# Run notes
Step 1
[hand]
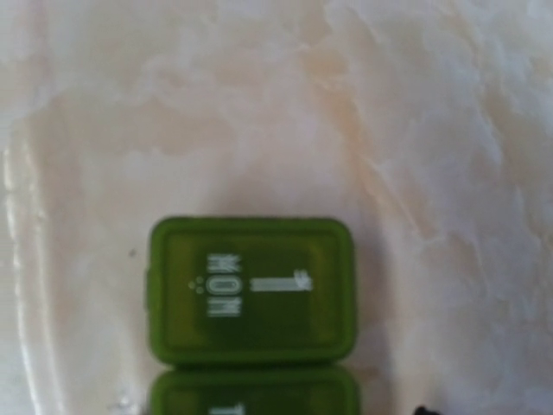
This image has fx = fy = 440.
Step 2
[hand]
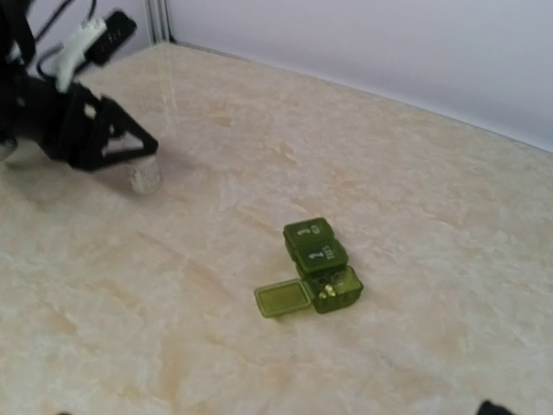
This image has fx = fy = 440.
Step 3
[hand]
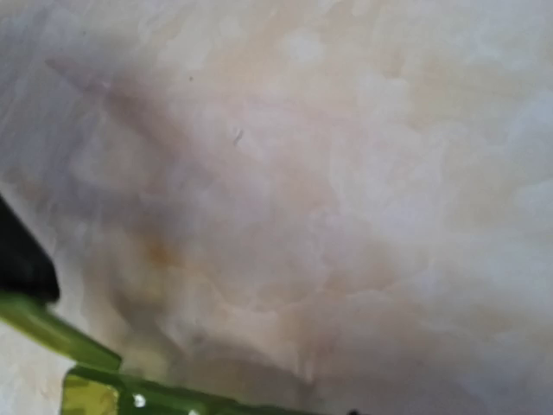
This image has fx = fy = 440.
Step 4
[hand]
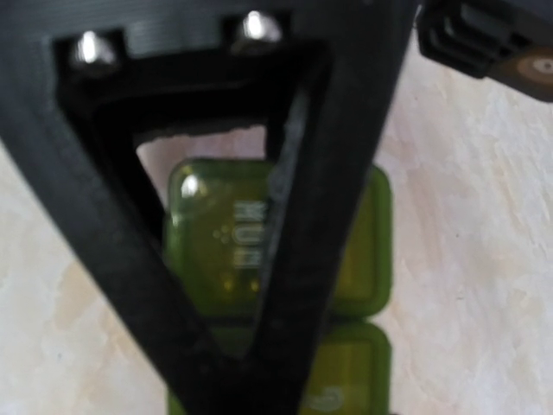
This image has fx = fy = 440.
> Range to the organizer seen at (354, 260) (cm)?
8.2 cm.
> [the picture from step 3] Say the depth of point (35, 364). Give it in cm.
16.4 cm.
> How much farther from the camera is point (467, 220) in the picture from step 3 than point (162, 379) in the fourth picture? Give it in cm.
4.4 cm.
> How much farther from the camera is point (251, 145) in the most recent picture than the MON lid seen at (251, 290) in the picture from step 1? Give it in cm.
12.4 cm.
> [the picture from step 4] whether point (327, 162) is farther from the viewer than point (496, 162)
No.
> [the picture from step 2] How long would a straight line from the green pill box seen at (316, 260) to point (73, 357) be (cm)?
20.8 cm.
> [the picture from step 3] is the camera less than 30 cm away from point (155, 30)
Yes.
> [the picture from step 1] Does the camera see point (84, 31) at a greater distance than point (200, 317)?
Yes.
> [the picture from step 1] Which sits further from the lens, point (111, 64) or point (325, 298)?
Point (111, 64).
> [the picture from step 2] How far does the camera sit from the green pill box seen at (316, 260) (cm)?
35.8 cm.
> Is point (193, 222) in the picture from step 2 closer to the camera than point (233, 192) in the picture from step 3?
No.
